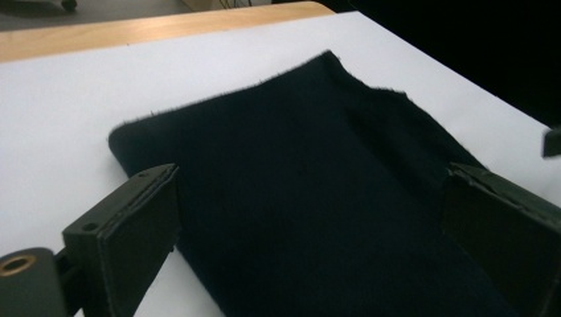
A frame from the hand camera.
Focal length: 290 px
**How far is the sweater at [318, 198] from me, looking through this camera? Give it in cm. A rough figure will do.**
21 cm

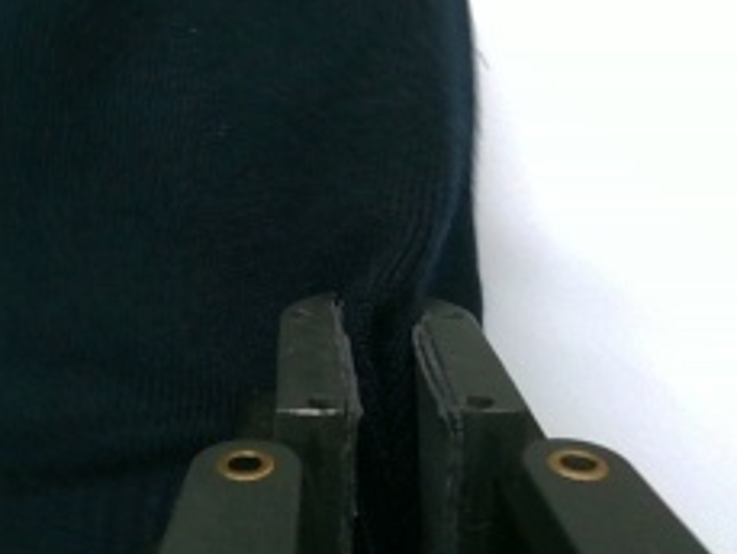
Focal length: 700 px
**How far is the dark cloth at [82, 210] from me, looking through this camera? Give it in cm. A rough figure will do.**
16 cm

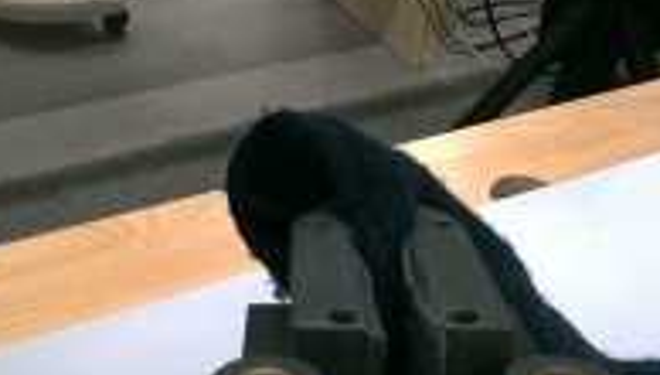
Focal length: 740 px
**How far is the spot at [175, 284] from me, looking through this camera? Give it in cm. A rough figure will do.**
42 cm

